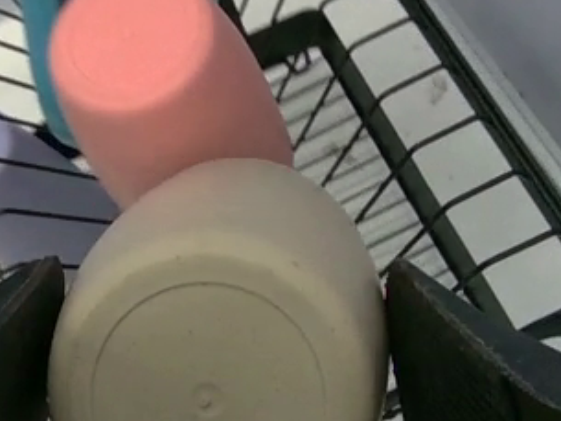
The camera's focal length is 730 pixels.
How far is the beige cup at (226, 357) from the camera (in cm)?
11.8
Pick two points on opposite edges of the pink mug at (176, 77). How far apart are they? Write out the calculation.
Physical size ≈ 6.1 cm
Endpoints: (69, 121), (248, 49)
Size in pixels = √((248 - 69)² + (121 - 49)²) = 193 px
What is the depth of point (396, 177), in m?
0.478
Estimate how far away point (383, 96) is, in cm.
48.9
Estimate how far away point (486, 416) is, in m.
0.084
